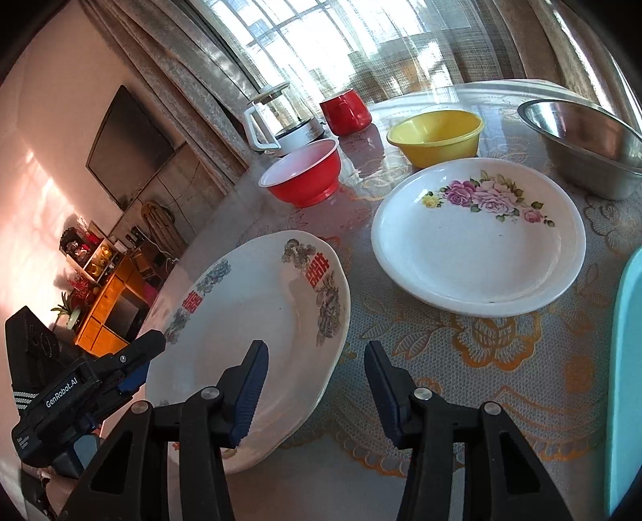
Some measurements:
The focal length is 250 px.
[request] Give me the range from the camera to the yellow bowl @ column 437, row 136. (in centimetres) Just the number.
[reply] 24.8
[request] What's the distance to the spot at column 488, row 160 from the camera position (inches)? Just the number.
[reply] 6.1
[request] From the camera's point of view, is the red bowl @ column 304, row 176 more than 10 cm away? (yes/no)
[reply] yes
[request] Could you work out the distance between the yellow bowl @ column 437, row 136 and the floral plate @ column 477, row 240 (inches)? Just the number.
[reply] 7.5
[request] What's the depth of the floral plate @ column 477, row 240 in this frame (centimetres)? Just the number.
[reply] 14.6
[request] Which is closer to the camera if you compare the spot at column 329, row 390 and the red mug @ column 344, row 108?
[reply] spot at column 329, row 390
